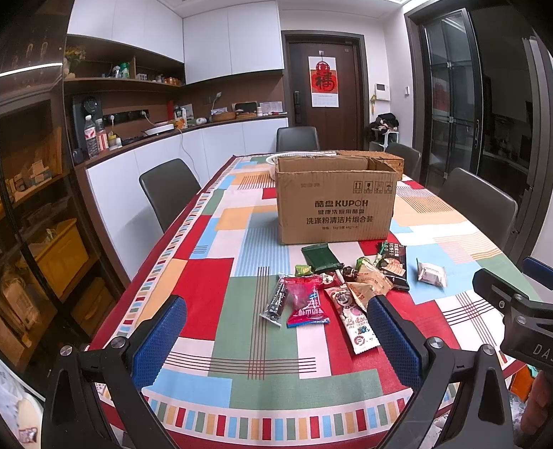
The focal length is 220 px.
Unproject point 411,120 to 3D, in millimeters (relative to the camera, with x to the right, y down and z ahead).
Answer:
(1325, -1046, 1675)

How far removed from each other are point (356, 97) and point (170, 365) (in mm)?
2856

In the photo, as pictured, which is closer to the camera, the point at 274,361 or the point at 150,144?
the point at 274,361

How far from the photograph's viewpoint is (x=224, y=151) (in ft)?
6.94

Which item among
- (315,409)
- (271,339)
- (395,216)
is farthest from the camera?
(395,216)

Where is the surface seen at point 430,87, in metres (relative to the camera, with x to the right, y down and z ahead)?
(1.390, -1.273, 1.324)

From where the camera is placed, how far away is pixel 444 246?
0.38m

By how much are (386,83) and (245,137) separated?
178.6 centimetres

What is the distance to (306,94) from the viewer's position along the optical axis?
2.23 m

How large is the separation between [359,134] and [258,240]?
2.48 m

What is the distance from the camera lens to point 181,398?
173 mm

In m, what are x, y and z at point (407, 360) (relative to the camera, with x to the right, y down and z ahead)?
(0.049, 0.050, 0.059)

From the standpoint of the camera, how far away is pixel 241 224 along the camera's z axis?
0.53 meters

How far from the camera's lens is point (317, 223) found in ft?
1.33

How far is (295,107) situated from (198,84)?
3.732 feet

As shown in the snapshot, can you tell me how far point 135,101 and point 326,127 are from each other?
6.843ft

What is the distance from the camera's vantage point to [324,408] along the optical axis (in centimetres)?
16.2

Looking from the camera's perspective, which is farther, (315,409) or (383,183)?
(383,183)

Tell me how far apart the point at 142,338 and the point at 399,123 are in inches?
102.64

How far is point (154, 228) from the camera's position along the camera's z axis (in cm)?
118.2

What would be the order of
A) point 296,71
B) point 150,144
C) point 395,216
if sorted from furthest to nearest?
point 296,71, point 150,144, point 395,216

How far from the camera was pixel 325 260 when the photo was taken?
0.36 metres

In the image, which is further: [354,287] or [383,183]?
[383,183]
